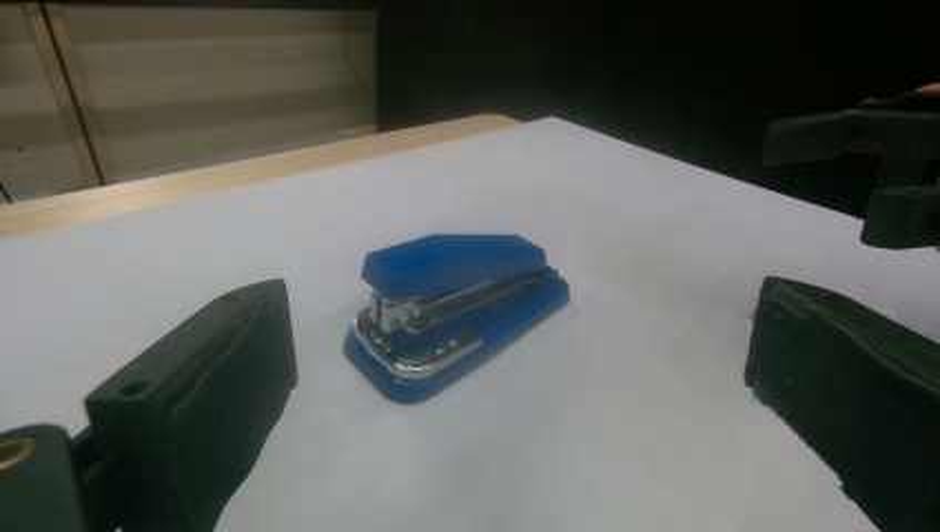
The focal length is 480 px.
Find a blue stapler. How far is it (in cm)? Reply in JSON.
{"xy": [468, 289], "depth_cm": 24.8}
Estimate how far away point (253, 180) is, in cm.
43.7
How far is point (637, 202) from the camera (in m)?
0.436
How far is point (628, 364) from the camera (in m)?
0.256
